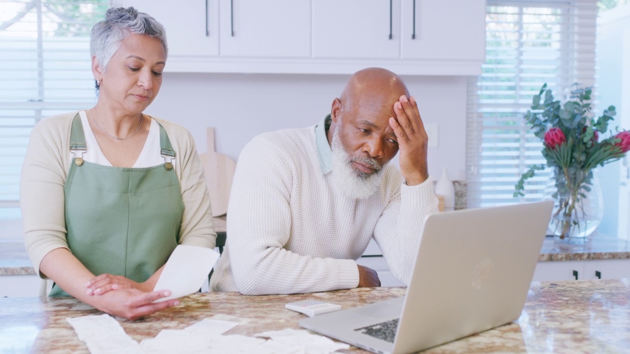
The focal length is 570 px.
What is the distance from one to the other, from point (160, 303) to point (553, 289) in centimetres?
93

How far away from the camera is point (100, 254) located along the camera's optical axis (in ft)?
4.75

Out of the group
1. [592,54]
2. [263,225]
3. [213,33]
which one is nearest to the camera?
[263,225]

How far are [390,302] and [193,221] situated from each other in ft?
2.01

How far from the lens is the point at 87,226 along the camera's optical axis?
4.65ft

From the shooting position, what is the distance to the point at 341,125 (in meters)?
1.58

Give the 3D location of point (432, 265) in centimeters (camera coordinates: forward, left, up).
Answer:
(88, -18, -14)

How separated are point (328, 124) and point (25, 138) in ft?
6.08

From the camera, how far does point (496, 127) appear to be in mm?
3211

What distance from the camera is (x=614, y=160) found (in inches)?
109

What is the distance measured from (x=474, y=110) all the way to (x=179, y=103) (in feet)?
5.28

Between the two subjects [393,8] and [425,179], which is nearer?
[425,179]

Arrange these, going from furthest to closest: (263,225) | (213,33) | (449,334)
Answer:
(213,33) → (263,225) → (449,334)

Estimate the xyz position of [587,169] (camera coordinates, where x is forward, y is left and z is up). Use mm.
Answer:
(2660, -1275, 36)

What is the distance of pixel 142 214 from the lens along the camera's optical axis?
4.78 ft

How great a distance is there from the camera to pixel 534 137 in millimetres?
3264

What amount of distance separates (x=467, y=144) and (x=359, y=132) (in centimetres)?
181

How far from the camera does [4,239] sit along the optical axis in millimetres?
2793

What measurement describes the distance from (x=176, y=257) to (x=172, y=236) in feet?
1.10

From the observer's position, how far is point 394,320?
42.1 inches

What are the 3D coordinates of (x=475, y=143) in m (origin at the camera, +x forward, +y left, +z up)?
(3.19, -0.90, 0.19)

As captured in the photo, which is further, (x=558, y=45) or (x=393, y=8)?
(x=558, y=45)

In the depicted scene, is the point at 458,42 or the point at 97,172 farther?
the point at 458,42
